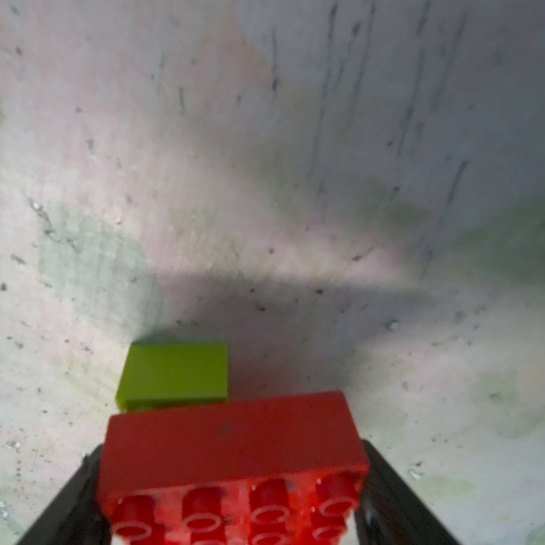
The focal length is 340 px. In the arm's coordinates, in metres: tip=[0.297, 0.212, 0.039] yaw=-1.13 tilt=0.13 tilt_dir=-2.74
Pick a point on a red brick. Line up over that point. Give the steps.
Red brick: pixel (233, 435)
Where the gripper would land: (227, 455)
Gap right in the image ≈ 0.001 m
Gap up in the image ≈ 0.018 m
Image right, in the arm's axes = (cos(yaw), sin(yaw)) = (cos(-1.13), sin(-1.13)) = (0.427, -0.904)
Image up, in the arm's axes = (-sin(yaw), cos(yaw)) = (0.904, 0.427)
Move = gap right × image right + gap up × image up = 0.001 × (0.427, -0.904) + 0.018 × (0.904, 0.427) = (0.017, 0.007) m
Goal = tip + move = (0.297, 0.212) + (0.017, 0.007) = (0.314, 0.219) m
Length of the move = √(0.017² + 0.007²) = 0.018 m
Lined up already (within 0.02 m)? 0.018 < 0.02, so yes
